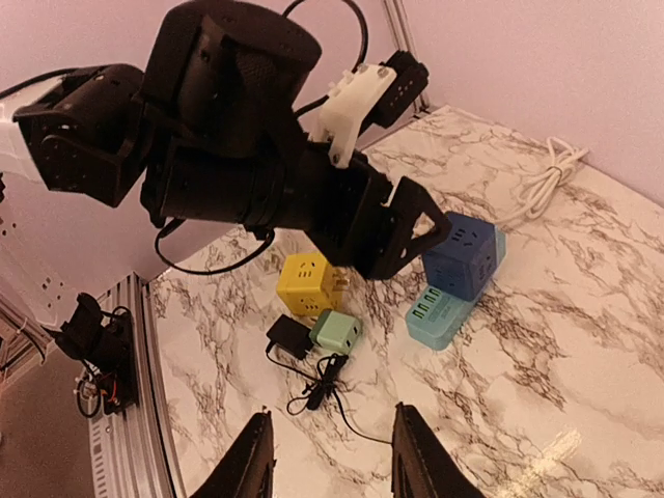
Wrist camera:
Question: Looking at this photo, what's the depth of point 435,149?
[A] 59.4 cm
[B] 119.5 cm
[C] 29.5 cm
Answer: [A]

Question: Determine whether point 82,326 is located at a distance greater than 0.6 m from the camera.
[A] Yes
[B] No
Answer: [B]

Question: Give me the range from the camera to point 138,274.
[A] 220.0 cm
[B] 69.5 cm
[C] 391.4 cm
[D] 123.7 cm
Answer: [B]

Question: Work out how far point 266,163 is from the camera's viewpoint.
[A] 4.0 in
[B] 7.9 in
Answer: [B]

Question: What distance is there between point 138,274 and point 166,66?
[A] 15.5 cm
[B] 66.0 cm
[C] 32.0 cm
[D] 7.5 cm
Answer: [B]

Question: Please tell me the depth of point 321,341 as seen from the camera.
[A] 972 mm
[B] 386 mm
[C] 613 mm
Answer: [B]

